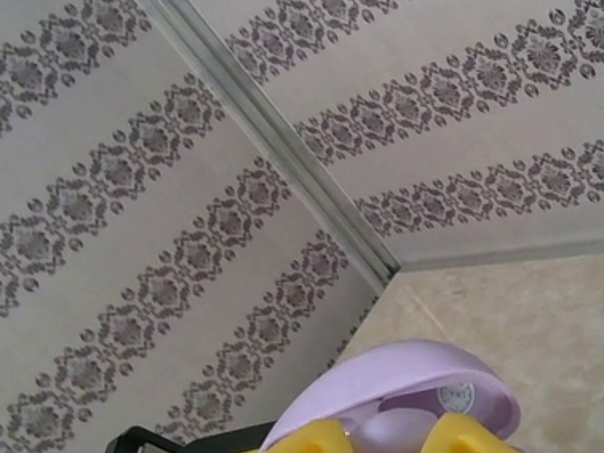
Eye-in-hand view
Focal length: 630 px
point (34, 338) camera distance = 678 millimeters
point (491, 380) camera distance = 97 millimeters
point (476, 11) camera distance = 547 millimeters
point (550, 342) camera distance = 554 millimeters
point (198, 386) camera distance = 764 millimeters
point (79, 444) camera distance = 687 millimeters
